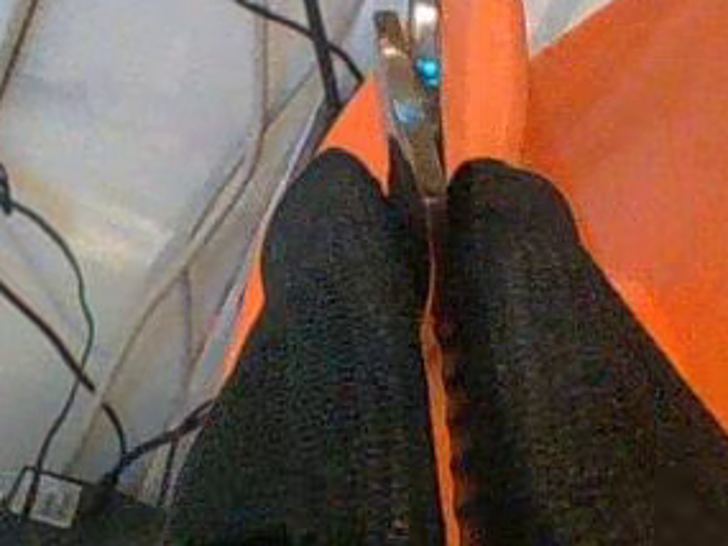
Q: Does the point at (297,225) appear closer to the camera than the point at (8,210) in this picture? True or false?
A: True
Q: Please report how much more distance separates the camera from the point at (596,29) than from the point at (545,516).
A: 6.7 inches
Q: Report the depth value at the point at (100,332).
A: 24.2 inches
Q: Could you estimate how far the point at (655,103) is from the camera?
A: 8.1 inches
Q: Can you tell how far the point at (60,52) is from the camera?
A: 21.6 inches
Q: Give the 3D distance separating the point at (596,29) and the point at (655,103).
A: 1.4 inches
